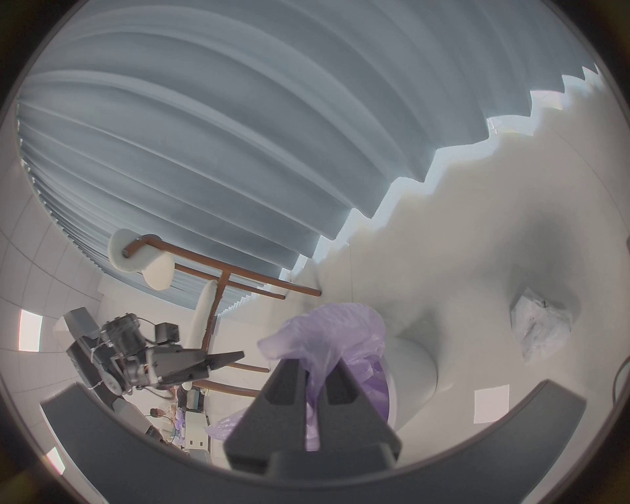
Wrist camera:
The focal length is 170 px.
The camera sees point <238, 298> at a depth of 1.71 m.
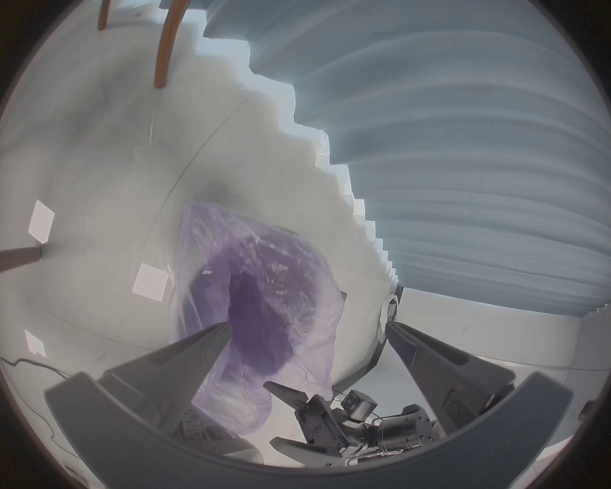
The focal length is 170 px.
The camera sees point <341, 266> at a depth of 0.79 m.
